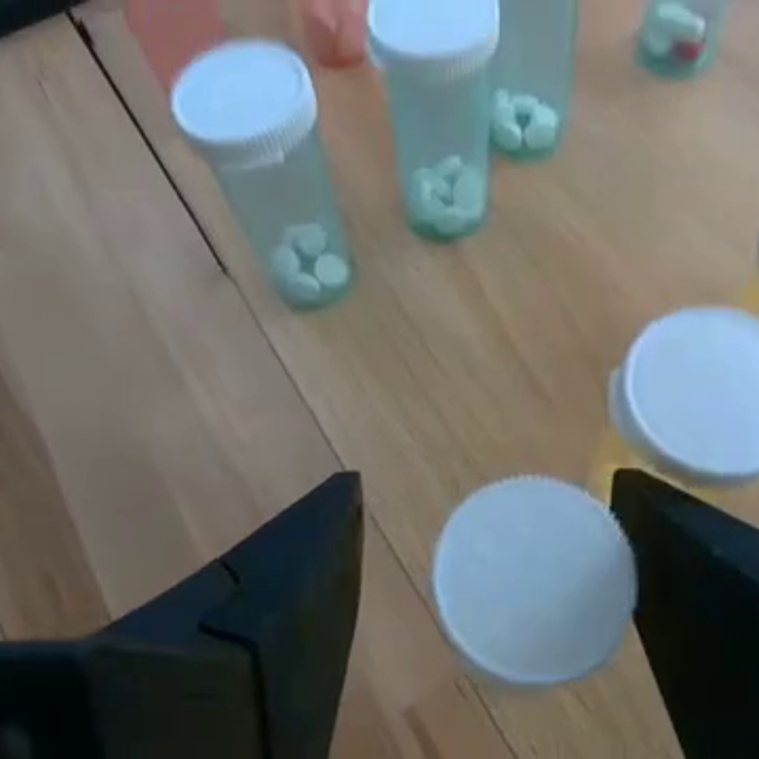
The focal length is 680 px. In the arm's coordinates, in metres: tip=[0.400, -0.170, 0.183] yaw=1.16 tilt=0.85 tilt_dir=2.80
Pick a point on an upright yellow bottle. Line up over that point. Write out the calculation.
Upright yellow bottle: pixel (540, 580)
Going straight down, the gripper lands at: (494, 642)
Error right in the picture ≈ 0.004 m
Error up in the picture ≈ -0.017 m (measured in the arm's xy plane; from this camera angle, the point appears above the landing spot)
Picture right, in the arm's axes = (cos(yaw), sin(yaw)) = (cos(1.16), sin(1.16)) = (0.399, 0.917)
Picture up, in the arm's axes = (-sin(yaw), cos(yaw)) = (-0.917, 0.399)
Move = error right · picture right + error up · picture up = 0.004 · (0.399, 0.917) + (-0.017) · (-0.917, 0.399) = (0.017, -0.003) m
Target = tip + move = (0.400, -0.170) + (0.017, -0.003) = (0.417, -0.173) m
Length of the move = √(0.017² + (-0.003)²) = 0.017 m
Lined up before moving (within 0.02 m)? 0.017 < 0.02, so yes
